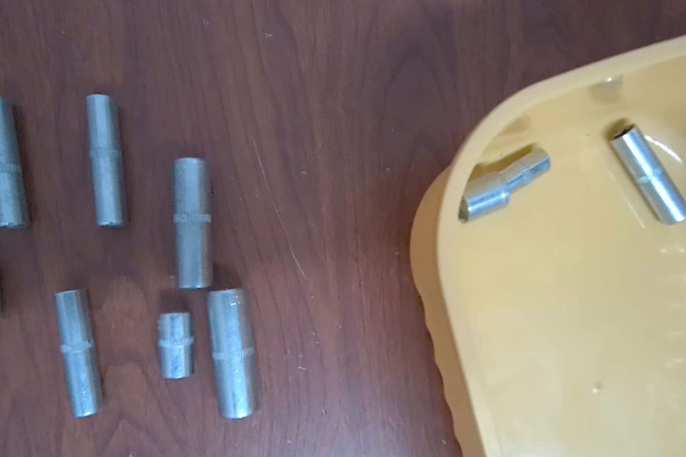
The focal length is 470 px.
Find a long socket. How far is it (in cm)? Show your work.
Location: (71, 300)
Endpoints: (69, 291), (88, 416)
Span in the image = √((88 - 69)² + (416 - 291)²) = 126 px
Physical span ≈ 4.7 cm
Distance = focal length · physical span / span in the image = 470 · 4.7 / 126 = 17.5 cm
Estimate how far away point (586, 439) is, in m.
0.22
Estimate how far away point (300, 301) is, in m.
0.20
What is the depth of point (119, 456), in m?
0.20
